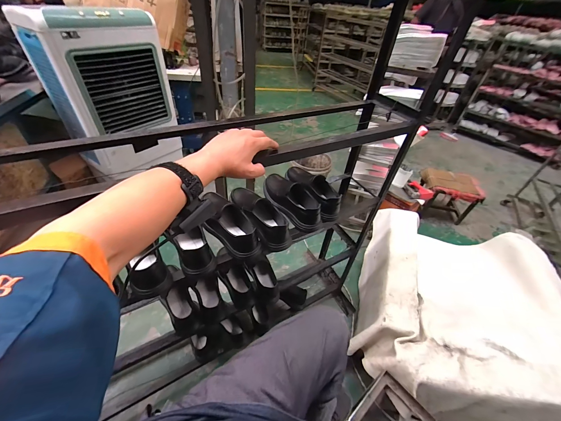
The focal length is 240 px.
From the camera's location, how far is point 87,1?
1.683 meters

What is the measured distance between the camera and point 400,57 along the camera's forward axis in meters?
1.136

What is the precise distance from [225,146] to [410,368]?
3.059ft

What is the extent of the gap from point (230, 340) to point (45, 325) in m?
0.996

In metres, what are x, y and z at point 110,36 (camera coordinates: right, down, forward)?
(-0.937, -0.957, 1.332)

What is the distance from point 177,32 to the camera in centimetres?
180.6

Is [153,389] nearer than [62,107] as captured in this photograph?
Yes

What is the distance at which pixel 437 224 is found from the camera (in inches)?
73.48

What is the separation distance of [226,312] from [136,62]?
1.603 metres

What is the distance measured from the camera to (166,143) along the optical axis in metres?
1.682

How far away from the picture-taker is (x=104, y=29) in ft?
4.252

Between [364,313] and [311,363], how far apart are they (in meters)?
0.809

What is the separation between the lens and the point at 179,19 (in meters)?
1.769

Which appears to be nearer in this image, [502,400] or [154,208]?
[154,208]

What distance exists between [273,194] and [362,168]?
3.090 feet

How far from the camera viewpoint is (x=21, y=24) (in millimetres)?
1177

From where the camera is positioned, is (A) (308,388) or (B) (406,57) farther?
(B) (406,57)

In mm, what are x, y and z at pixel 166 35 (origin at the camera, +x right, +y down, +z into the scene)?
(-841, -1292, 1789)

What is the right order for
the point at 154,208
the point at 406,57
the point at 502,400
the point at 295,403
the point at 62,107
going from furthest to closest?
1. the point at 62,107
2. the point at 406,57
3. the point at 502,400
4. the point at 295,403
5. the point at 154,208

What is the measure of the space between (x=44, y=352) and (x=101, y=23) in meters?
1.753

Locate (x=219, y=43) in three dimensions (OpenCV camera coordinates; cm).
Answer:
(-41.5, -114.2, 165.2)

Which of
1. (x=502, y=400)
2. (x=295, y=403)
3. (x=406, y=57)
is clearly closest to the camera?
(x=295, y=403)

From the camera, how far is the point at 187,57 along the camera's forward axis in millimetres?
2059
